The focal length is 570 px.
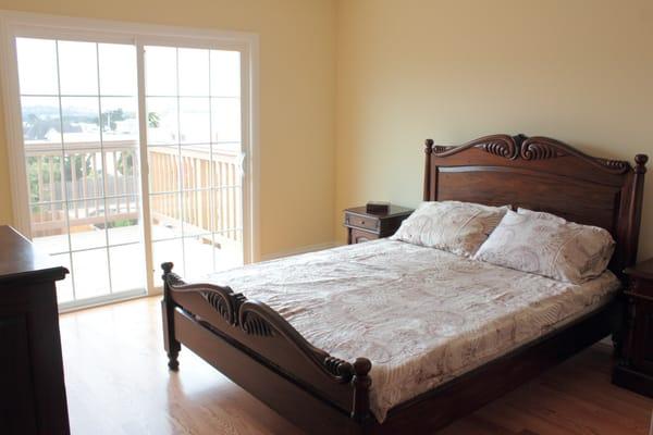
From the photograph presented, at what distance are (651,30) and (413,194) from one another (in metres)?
2.08

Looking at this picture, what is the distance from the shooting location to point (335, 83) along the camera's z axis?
5340 mm

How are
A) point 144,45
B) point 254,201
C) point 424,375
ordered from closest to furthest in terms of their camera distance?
point 424,375
point 144,45
point 254,201

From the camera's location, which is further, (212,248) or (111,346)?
(212,248)

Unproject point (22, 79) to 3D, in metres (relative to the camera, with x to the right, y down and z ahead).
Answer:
(-2.01, -0.91, 3.75)

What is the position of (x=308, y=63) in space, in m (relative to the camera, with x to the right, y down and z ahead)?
(-0.16, -1.38, 5.09)

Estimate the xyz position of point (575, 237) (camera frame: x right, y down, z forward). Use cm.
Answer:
(142, 11, 323)

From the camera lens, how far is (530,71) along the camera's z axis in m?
3.79

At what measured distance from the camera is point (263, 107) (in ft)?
16.0

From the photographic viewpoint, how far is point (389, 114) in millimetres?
4859

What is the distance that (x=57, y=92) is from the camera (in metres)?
3.88

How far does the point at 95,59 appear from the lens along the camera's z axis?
399 centimetres

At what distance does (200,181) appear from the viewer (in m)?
4.70

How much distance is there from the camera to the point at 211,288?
2.72 meters

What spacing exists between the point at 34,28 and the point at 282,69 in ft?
6.42

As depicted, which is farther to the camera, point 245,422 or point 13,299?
point 245,422

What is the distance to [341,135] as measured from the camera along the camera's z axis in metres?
5.38

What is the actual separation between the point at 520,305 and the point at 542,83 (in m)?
1.69

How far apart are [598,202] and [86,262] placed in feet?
11.6

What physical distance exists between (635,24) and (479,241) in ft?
5.06

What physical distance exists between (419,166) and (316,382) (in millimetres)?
2785

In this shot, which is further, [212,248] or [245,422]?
[212,248]

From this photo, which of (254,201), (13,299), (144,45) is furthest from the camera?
(254,201)
